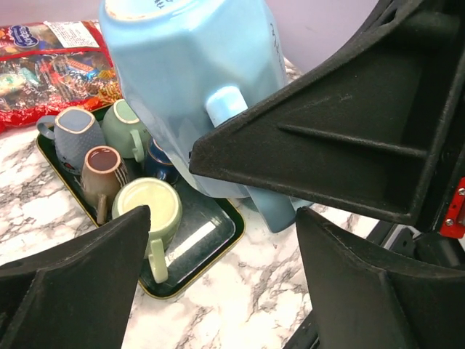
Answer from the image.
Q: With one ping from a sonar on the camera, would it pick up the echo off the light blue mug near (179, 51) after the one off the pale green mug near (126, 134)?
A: no
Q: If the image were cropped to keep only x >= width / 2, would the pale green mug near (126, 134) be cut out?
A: yes
